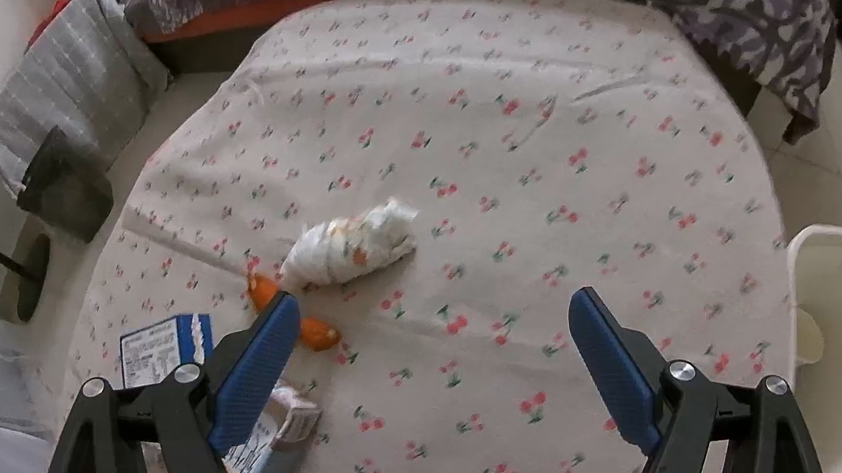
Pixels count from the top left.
If you cut the photo vertically between the crumpled white wrapper seen at (354, 247) and the blue-and-white packet seen at (160, 344), would the blue-and-white packet seen at (160, 344) be on the left-hand piece?

yes

If a divider is placed between the blue-and-white packet seen at (160, 344) and the orange wrapper seen at (315, 329), on which side of it in the image does the orange wrapper seen at (315, 329) end up, right or left?

right

If you read the image row by row starting at the bottom edge, which of the crumpled white wrapper seen at (354, 247) or the blue-and-white packet seen at (160, 344) comes up first?

the blue-and-white packet

